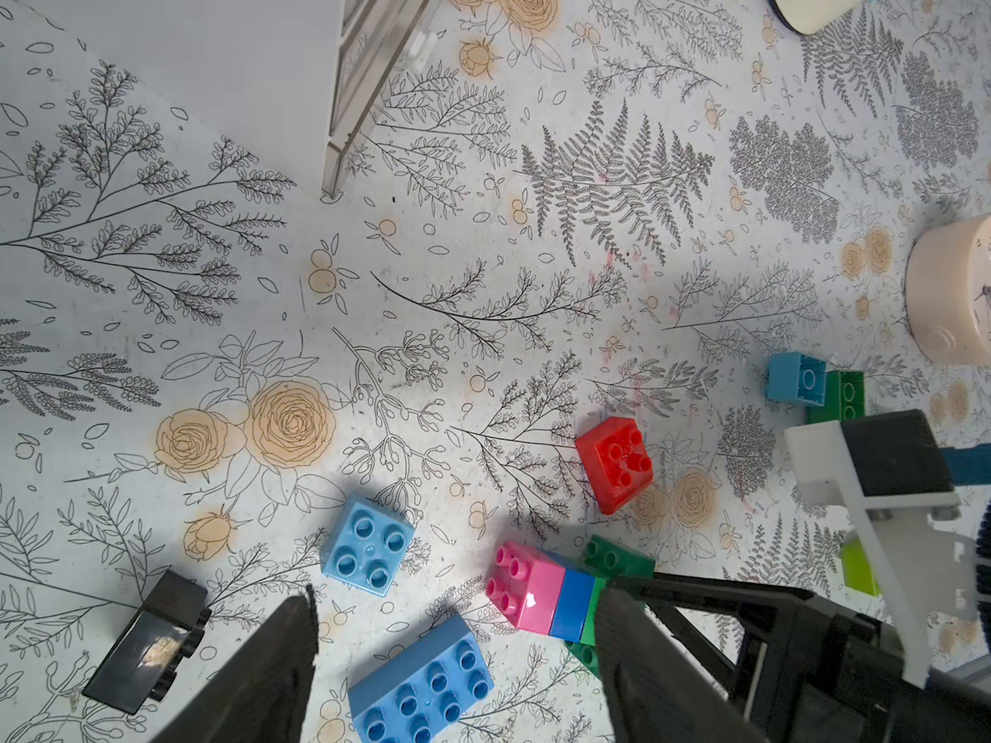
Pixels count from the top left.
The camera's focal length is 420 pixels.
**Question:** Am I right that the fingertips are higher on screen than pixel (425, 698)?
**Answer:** yes

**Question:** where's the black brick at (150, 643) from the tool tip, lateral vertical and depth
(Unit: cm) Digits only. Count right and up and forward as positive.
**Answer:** (-10.7, -6.0, +3.1)

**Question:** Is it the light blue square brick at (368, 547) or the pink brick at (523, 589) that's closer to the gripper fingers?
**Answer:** light blue square brick

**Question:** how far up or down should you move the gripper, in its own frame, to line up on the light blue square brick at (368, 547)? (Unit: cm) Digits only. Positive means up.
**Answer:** -6.3

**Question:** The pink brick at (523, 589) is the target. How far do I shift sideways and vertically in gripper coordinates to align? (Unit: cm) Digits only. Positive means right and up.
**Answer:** (+3.6, -9.2)

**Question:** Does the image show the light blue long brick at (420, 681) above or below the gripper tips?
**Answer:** below

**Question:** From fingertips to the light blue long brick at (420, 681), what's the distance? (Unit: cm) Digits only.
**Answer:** 13.3

